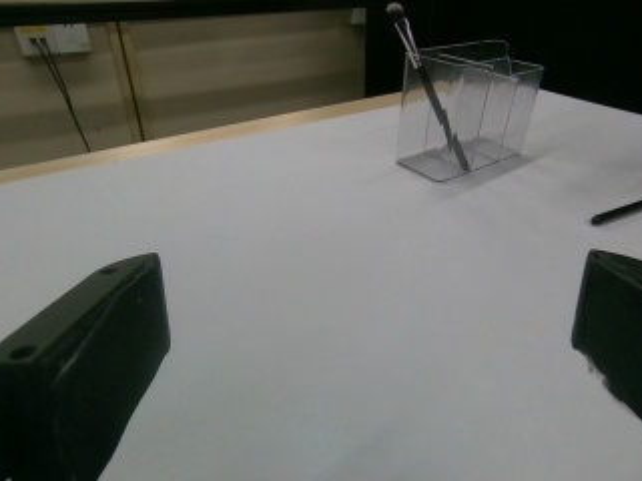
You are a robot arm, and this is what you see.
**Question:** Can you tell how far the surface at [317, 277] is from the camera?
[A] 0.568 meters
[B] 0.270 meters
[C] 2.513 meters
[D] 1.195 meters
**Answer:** [B]

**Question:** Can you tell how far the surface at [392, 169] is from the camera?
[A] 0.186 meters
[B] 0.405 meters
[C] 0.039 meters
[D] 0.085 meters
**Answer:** [B]

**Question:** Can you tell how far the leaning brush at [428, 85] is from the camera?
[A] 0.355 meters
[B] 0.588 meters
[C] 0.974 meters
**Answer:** [A]

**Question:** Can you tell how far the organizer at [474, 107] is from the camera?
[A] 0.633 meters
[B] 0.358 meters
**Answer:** [B]

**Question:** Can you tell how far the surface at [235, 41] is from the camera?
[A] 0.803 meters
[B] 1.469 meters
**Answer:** [B]

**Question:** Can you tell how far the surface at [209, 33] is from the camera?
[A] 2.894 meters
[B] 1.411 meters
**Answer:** [B]

